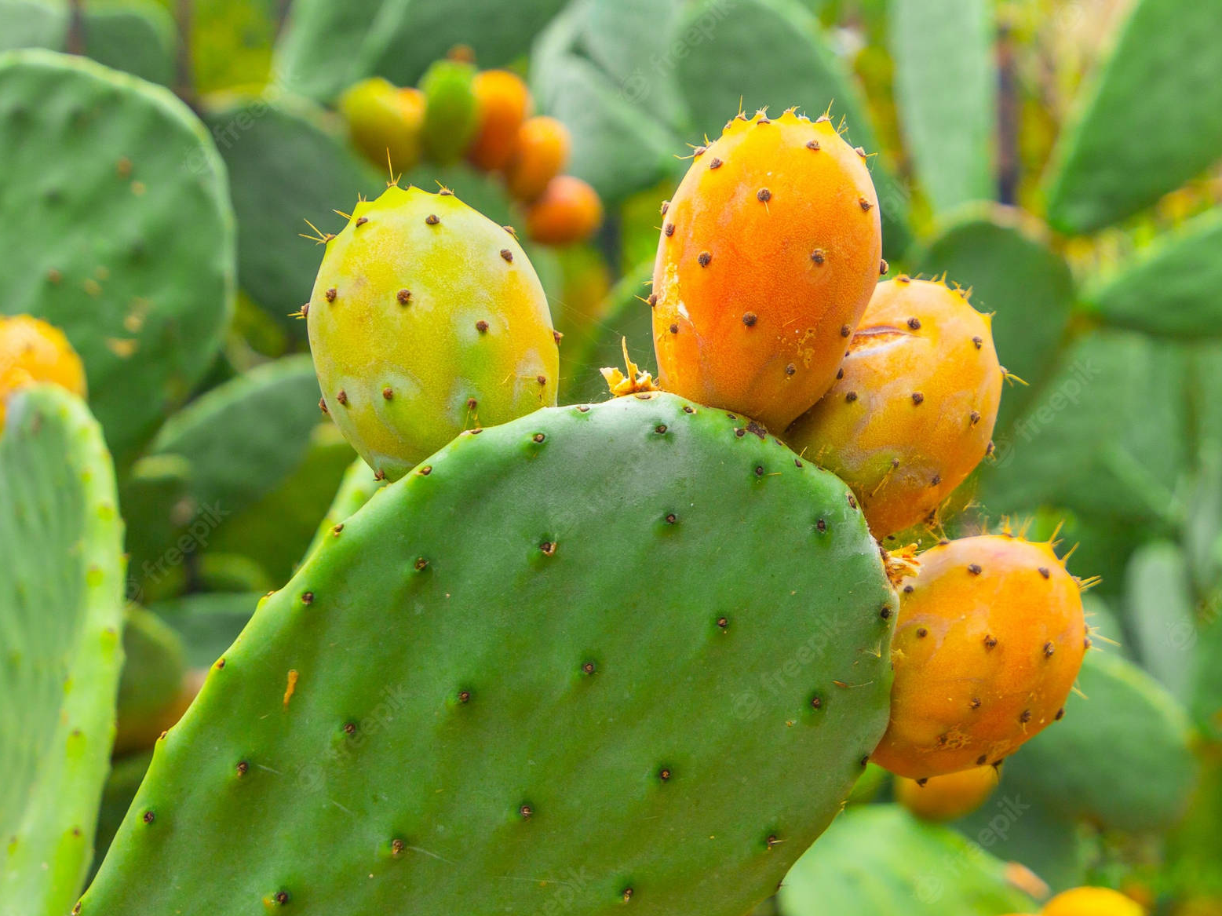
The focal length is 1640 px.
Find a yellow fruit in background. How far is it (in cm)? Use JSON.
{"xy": [946, 793], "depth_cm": 73.3}
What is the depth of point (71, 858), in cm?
46.0
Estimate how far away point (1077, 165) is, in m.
0.862
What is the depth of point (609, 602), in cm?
39.6
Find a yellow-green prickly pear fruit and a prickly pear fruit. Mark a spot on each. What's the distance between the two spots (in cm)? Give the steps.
Yellow-green prickly pear fruit: at (427, 327), depth: about 40.1 cm
Prickly pear fruit: at (766, 267), depth: about 39.0 cm
Difference across the image: about 8.3 cm
Depth difference = 40.1 - 39.0 = 1.1 cm
Straight-line distance = sqrt(difference across the image^2 + depth difference^2) = sqrt(8.3^2 + 1.1^2) = 8.4 cm
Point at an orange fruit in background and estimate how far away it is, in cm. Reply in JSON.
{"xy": [979, 655], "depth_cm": 40.4}
